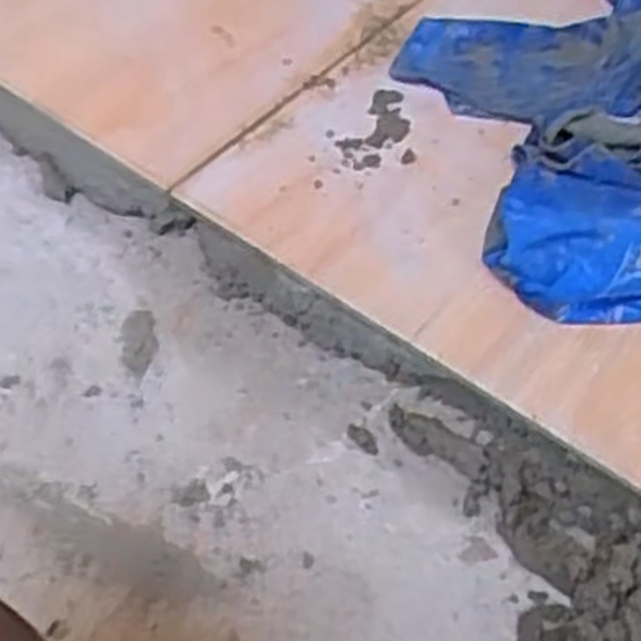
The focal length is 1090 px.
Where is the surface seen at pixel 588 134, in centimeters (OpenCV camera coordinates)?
(15.0, -10.4, 60.8)

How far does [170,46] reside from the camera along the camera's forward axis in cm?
74.4

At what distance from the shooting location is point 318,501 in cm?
55.7

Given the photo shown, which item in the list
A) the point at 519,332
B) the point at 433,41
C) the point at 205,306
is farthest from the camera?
the point at 433,41

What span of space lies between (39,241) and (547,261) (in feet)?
1.039

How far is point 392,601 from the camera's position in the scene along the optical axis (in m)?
0.518

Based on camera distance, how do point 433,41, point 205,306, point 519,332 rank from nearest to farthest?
point 519,332
point 205,306
point 433,41

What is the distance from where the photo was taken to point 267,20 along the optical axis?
2.533ft

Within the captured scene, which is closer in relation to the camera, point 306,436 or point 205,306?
point 306,436

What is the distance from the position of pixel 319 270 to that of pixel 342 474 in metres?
0.123

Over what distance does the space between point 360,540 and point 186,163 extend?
26.1 centimetres

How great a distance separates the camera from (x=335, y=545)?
54.1cm

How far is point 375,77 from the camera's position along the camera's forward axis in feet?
2.337

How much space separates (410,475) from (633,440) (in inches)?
4.52

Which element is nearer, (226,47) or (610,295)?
(610,295)

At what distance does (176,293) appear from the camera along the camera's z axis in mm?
653

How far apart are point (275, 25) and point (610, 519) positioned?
0.424 meters

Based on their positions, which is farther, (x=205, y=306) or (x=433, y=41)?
(x=433, y=41)

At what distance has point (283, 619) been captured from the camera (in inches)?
20.28

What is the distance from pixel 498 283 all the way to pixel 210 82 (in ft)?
0.818

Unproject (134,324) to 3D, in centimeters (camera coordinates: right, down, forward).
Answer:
(-10.6, 0.3, 63.6)

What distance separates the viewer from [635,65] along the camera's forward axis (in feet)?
2.142

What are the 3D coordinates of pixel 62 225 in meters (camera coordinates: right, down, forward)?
(-0.160, -0.059, 0.696)
